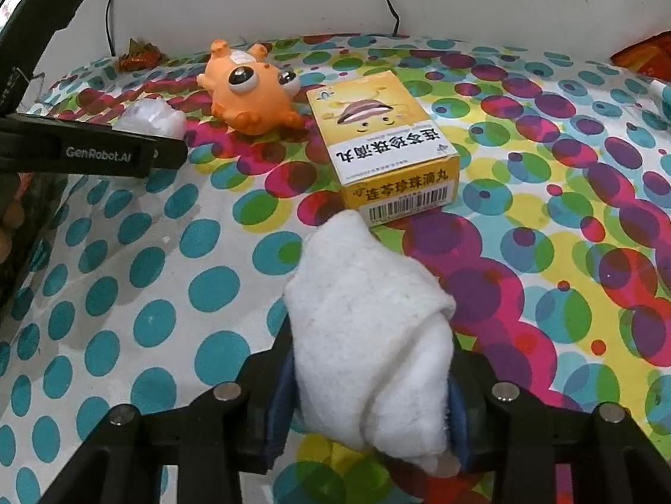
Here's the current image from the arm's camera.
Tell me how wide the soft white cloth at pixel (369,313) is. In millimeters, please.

41 millimeters

